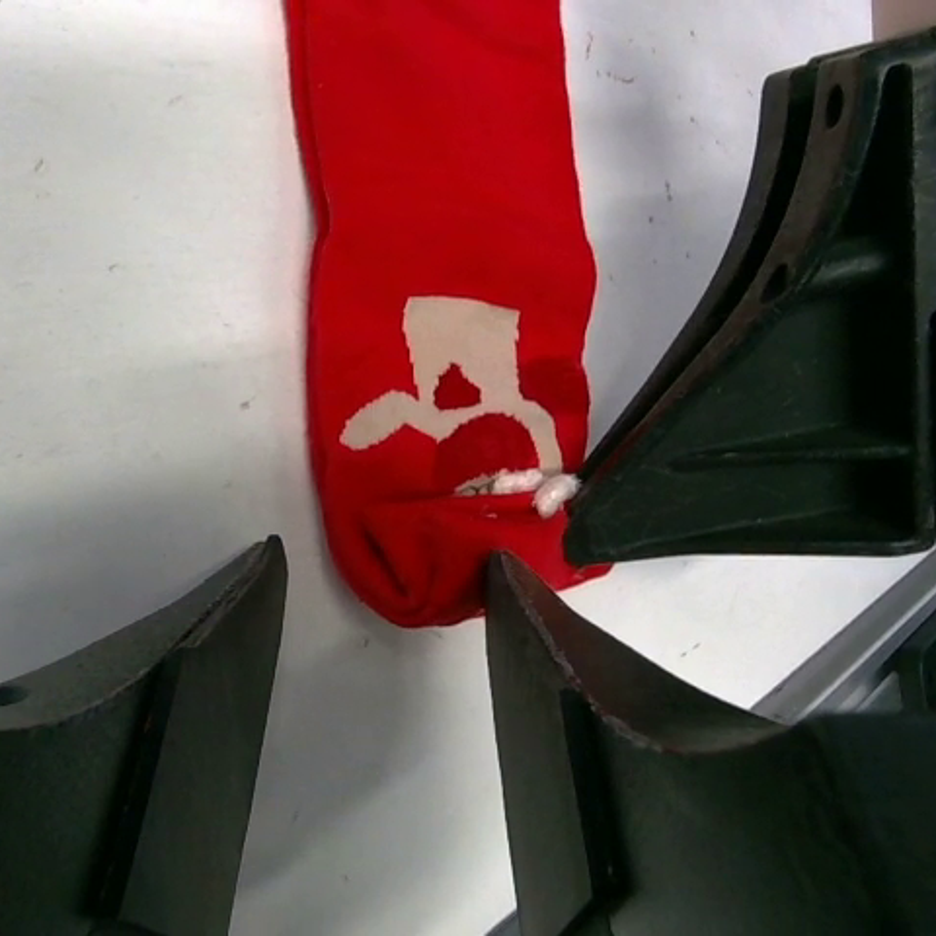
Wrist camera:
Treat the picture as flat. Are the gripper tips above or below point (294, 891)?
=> The gripper tips appear above point (294, 891) in the picture.
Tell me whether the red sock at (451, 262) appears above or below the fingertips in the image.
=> In the image, the red sock at (451, 262) is above the fingertips.
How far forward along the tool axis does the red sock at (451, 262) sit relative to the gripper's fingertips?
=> 0.069 m ahead.
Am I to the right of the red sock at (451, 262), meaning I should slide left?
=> no
